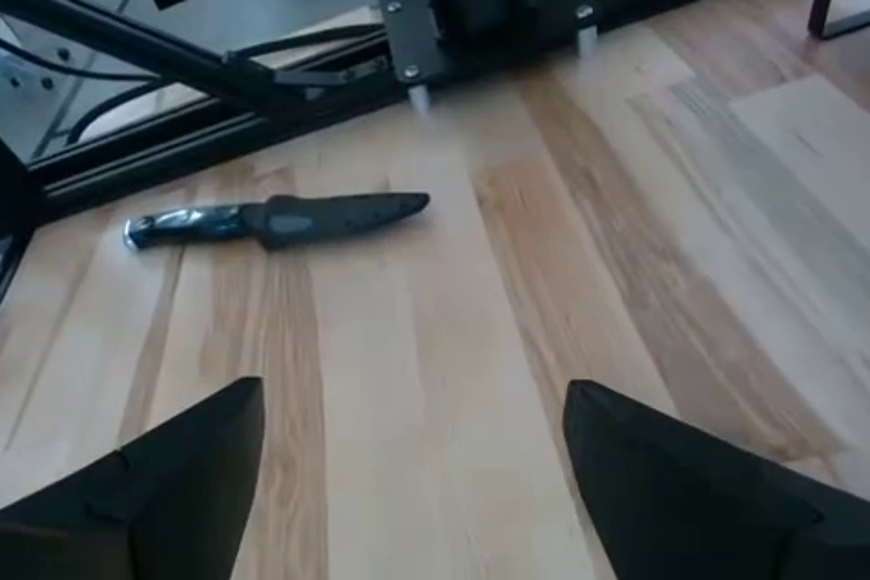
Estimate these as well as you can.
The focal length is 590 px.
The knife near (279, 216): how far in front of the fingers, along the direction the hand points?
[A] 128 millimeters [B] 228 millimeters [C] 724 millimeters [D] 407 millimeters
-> B
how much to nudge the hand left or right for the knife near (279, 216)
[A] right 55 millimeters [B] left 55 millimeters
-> B
